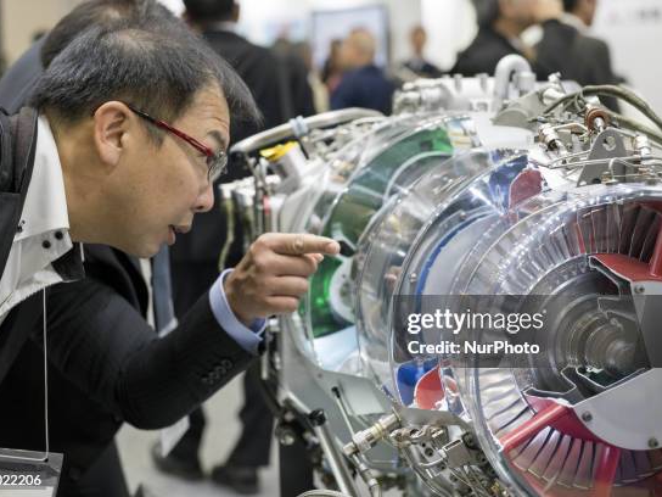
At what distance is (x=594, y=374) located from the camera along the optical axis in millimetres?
952

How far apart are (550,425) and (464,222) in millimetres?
235

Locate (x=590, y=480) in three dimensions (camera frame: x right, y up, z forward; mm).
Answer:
(244, -217, 959)

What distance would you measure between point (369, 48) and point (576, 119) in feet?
14.5

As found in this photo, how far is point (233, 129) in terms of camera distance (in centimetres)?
171

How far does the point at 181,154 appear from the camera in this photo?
121 centimetres

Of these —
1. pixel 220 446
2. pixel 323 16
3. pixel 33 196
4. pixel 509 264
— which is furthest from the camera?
pixel 323 16

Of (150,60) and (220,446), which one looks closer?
(150,60)

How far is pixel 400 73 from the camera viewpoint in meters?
5.04

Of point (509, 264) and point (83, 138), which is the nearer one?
point (509, 264)

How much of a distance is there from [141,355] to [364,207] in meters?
0.38

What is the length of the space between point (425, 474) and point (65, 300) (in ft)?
2.34

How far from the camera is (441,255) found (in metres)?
1.07

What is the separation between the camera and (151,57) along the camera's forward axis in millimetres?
1208

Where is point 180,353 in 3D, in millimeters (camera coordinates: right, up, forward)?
(-205, -144, 1395)

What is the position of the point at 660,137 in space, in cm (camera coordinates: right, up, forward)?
(39, 13, 121)

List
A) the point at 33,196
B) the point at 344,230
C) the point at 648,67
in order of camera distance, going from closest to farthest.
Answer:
1. the point at 33,196
2. the point at 344,230
3. the point at 648,67

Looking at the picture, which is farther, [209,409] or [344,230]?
[209,409]

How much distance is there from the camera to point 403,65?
17.9 ft

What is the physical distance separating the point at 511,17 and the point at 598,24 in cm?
160

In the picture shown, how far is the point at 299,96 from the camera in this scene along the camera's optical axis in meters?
3.23

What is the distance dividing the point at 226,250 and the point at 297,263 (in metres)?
0.54

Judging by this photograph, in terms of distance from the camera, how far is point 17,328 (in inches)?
52.3
